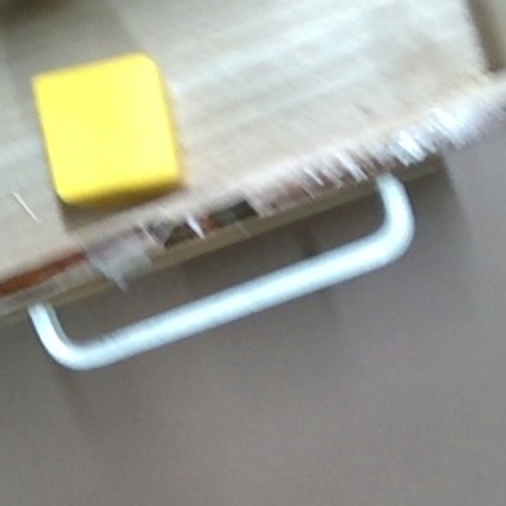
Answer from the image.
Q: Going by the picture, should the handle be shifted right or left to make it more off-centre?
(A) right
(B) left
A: A
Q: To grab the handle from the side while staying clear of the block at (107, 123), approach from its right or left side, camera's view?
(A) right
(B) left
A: A
